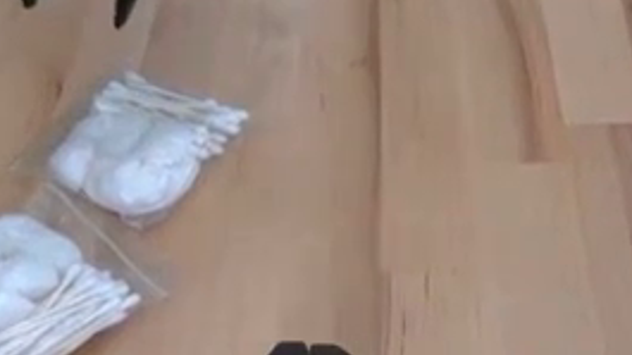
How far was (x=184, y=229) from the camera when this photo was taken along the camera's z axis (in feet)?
1.242

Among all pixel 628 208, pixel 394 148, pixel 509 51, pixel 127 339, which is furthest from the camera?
pixel 509 51

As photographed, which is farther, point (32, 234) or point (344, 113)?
point (344, 113)

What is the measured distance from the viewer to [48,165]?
16.13 inches

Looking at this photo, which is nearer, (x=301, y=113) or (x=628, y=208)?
(x=628, y=208)

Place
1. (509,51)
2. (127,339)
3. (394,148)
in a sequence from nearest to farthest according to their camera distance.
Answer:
(127,339) < (394,148) < (509,51)

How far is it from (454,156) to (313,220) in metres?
0.080

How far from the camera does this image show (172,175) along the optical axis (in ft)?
1.243

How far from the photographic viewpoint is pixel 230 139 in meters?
0.414

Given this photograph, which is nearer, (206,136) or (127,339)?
(127,339)

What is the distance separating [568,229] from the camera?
14.52 inches

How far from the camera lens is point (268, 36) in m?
0.464

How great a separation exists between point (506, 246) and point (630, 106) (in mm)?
112

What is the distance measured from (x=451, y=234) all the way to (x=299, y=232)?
7.2 centimetres

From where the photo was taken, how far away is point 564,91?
1.389 ft

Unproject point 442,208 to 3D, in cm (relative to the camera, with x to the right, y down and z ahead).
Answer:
(6.0, 1.6, 37.9)

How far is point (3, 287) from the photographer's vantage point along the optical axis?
1.079 feet

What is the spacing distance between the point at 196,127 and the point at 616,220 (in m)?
0.208

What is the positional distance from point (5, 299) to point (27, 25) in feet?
0.740

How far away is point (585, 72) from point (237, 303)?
0.227 meters

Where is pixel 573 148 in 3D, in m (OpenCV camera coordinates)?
(0.127, -0.013, 0.399)

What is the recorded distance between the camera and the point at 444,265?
0.359 m

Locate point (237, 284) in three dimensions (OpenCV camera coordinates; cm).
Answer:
(-3.7, 5.0, 35.7)
